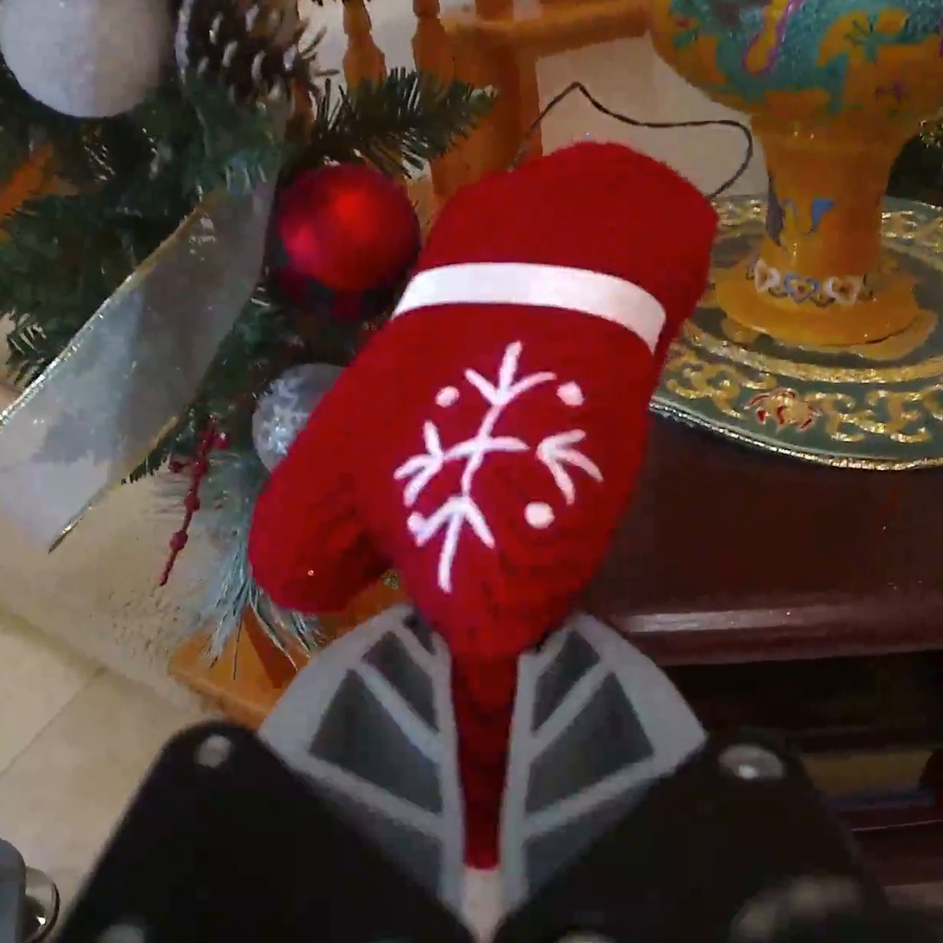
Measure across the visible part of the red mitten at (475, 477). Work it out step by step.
Actual size ~ 5.0 cm
Edges: (311, 417), (614, 529)
Apparent size = sqrt((614 - 311)**2 + (529 - 417)**2) = 323 px
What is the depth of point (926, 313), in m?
0.32
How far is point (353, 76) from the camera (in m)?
0.80
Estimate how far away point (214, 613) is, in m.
0.48
